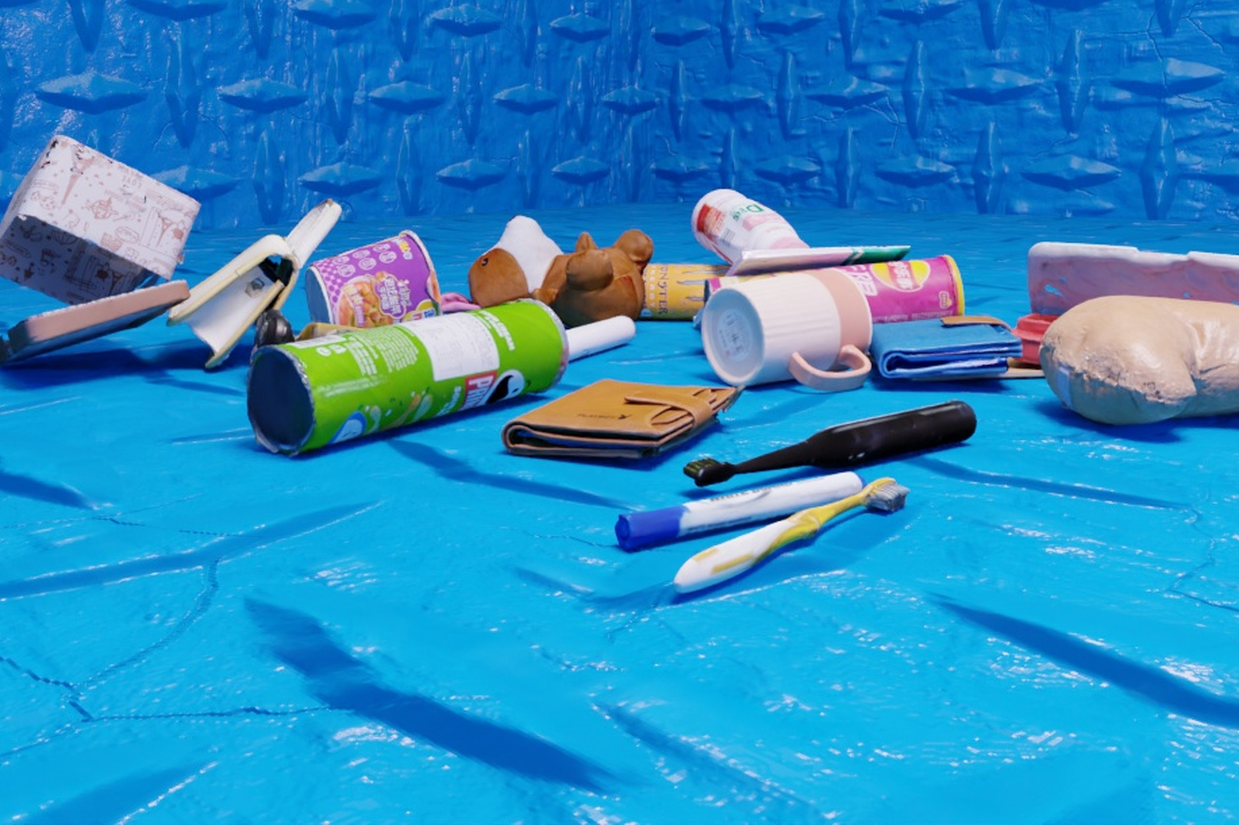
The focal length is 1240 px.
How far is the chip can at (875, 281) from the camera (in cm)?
106.7
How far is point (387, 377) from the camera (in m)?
0.796
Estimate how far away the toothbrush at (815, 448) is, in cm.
70.7
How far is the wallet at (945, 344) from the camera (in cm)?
96.6
